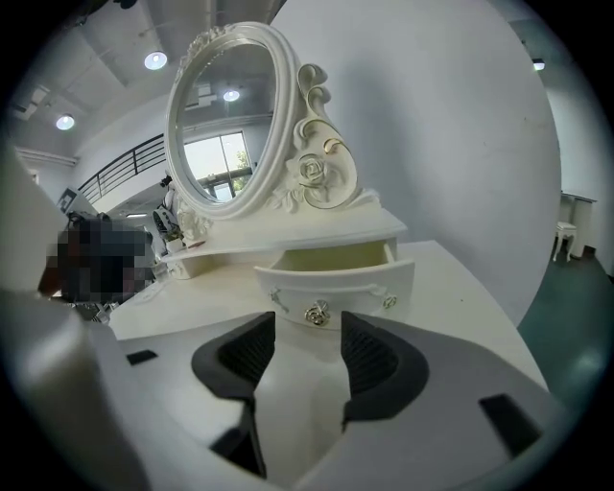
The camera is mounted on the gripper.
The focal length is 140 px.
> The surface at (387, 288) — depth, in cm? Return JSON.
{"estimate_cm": 11}
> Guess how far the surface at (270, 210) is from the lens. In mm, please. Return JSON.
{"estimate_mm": 333}
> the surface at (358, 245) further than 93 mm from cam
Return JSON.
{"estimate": true}
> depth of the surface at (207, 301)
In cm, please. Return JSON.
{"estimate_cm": 26}
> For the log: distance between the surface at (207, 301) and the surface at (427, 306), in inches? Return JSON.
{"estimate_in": 15}
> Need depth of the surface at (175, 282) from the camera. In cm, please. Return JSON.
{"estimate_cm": 39}
